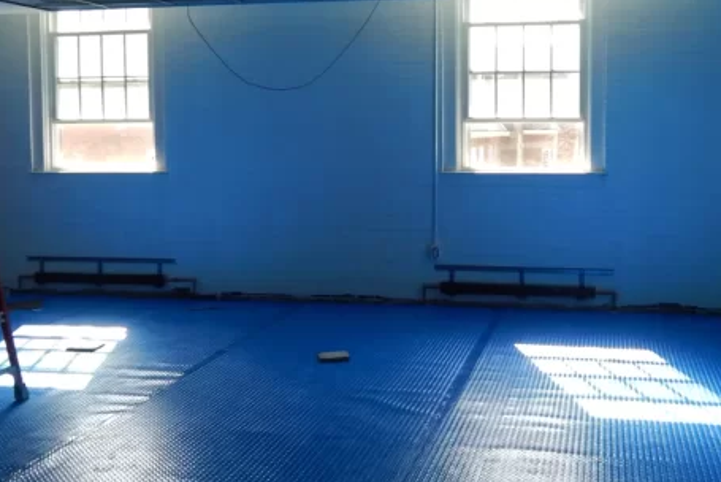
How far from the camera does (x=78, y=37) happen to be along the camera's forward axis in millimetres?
8814

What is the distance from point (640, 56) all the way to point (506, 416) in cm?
379

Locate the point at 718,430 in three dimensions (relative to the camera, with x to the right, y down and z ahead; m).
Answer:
(1.89, 0.99, 4.70)

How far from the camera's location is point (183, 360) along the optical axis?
638 cm

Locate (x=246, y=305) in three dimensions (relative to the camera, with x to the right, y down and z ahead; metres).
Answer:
(-1.03, 0.57, 8.28)

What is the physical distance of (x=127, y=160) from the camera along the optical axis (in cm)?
888

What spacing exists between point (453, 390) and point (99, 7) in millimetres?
4306

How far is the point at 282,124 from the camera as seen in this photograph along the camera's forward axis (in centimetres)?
830

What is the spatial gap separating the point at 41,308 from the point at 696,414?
5755 mm

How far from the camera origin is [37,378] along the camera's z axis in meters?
6.02

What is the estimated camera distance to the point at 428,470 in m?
4.29

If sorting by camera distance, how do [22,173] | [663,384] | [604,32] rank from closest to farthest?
1. [663,384]
2. [604,32]
3. [22,173]

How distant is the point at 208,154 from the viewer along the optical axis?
850 centimetres

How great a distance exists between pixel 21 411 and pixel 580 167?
15.8ft

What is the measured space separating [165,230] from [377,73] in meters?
2.57

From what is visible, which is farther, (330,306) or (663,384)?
(330,306)

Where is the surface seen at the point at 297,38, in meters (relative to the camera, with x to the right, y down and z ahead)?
(-0.58, -1.87, 8.18)

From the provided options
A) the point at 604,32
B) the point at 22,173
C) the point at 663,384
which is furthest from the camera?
the point at 22,173

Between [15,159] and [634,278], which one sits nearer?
[634,278]

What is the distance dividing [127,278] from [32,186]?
1.36 meters

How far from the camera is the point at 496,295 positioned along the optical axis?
7952 millimetres

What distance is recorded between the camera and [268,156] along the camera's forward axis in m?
8.37
